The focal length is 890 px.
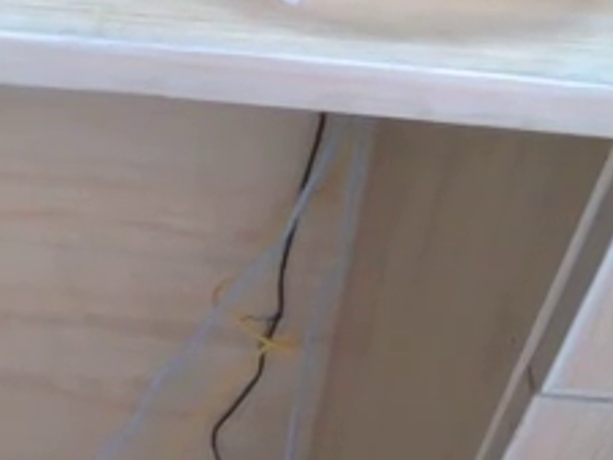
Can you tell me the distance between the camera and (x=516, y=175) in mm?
419

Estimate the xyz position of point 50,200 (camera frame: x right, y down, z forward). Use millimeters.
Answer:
(-267, -29, 943)

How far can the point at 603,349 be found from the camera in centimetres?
35.6

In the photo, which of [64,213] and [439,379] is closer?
[439,379]

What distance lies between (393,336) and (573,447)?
0.284 metres

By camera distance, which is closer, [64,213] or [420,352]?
[420,352]

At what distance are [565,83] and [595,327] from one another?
10.4 cm

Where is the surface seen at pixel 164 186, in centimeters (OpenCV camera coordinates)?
(-14.5, -4.2, 93.1)

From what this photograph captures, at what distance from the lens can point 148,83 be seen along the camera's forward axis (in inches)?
10.90

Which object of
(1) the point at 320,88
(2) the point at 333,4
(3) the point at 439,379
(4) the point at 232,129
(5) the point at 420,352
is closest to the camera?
(1) the point at 320,88

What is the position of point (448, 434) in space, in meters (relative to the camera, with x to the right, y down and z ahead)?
(0.075, 0.110, 0.484)

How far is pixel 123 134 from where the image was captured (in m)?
0.894

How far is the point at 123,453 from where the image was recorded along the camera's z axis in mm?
1211

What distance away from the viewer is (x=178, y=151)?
903mm

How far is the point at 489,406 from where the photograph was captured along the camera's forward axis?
16.24 inches

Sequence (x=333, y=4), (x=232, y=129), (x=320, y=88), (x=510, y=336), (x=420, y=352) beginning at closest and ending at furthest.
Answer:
(x=320, y=88), (x=333, y=4), (x=510, y=336), (x=420, y=352), (x=232, y=129)

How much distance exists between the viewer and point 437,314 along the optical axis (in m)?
0.544

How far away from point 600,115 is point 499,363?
0.496 feet

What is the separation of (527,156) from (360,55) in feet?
0.463

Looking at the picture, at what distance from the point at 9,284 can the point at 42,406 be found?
21.7 centimetres

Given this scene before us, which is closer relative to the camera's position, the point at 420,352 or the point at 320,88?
the point at 320,88

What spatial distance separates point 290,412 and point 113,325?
0.255m

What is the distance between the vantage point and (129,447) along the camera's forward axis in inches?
47.50
